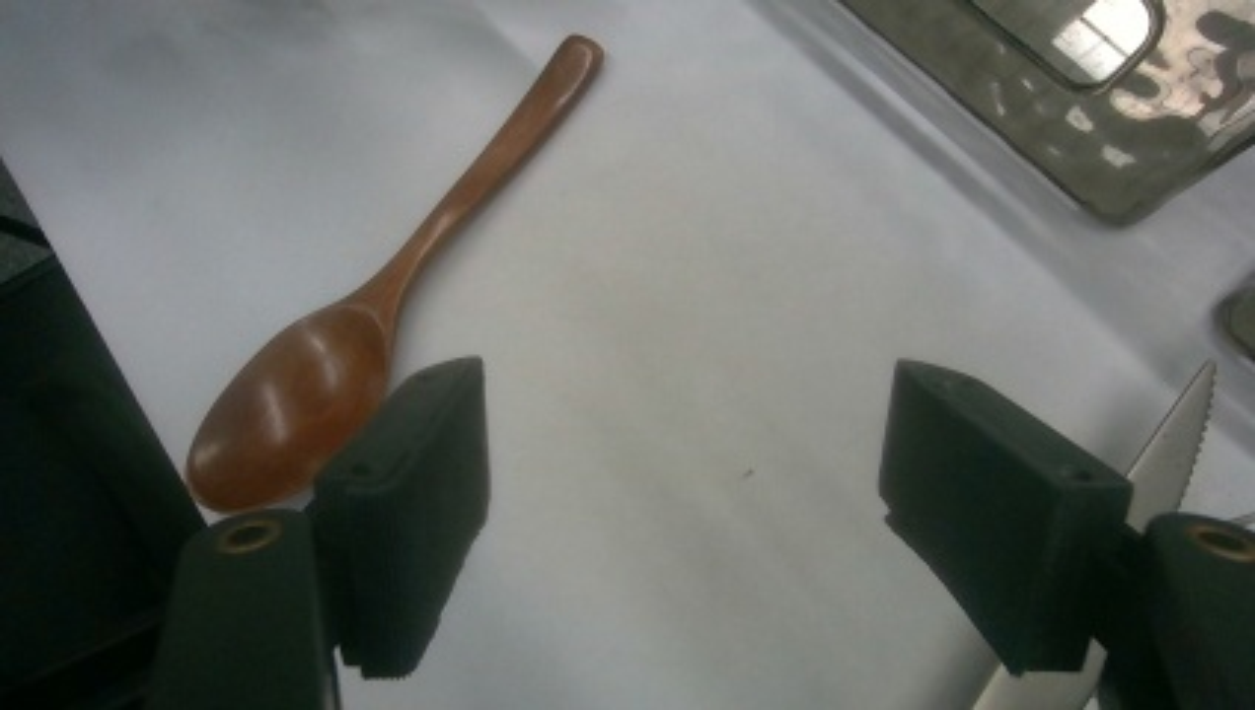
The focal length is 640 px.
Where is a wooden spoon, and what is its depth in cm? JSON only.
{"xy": [303, 394], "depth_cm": 17.4}
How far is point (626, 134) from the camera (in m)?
0.213
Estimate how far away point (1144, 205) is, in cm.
19.2
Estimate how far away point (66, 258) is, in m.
0.209
